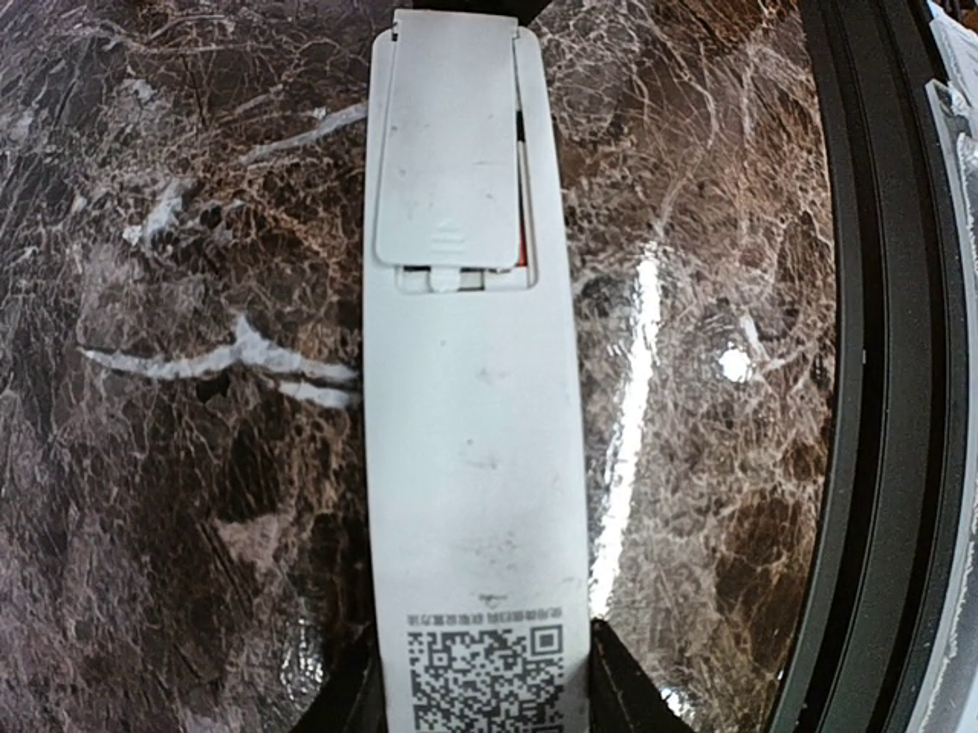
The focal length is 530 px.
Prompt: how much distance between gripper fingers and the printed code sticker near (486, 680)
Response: about 1.7 centimeters

